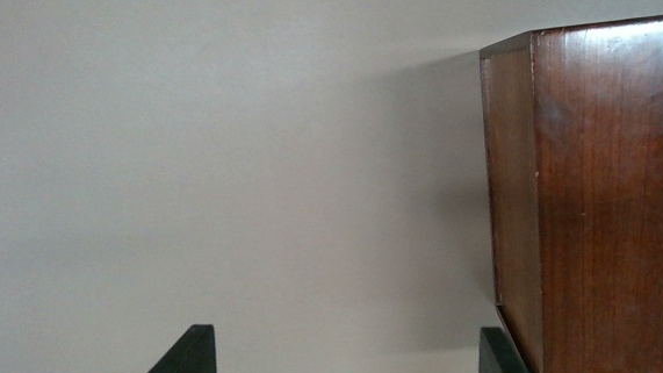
### How far off is the box seen at (x=627, y=210) from the hand's fingertips? Tell me briefly.
It's 30.5 centimetres.

